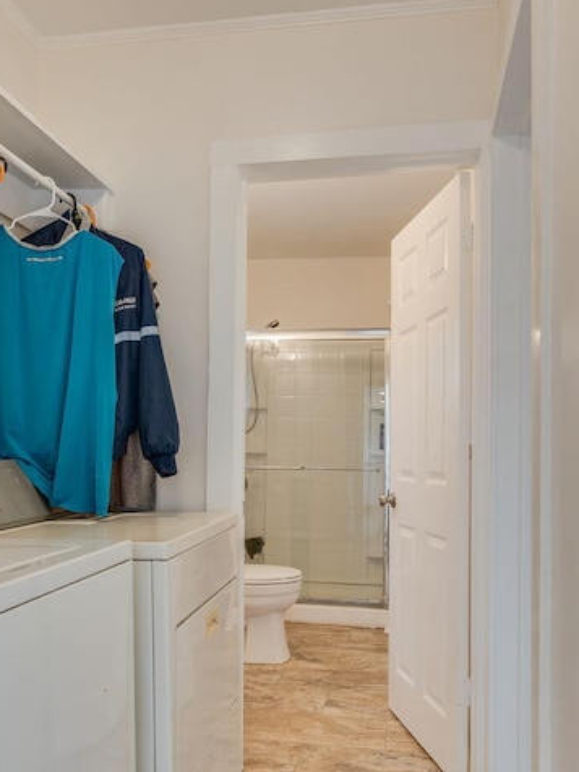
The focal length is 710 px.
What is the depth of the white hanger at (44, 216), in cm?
200.4
